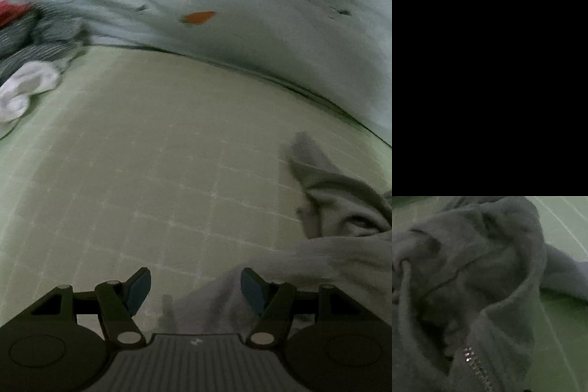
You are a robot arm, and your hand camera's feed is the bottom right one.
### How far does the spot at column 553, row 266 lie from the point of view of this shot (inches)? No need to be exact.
About 10 in.

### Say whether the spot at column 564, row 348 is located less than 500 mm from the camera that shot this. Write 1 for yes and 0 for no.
1

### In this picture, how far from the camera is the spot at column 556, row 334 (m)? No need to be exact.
About 0.21 m.

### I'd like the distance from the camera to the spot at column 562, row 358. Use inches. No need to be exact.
About 8 in.

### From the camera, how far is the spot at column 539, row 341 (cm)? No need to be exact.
About 21 cm.

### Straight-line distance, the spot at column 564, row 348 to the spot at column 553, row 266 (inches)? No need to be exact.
About 3 in.

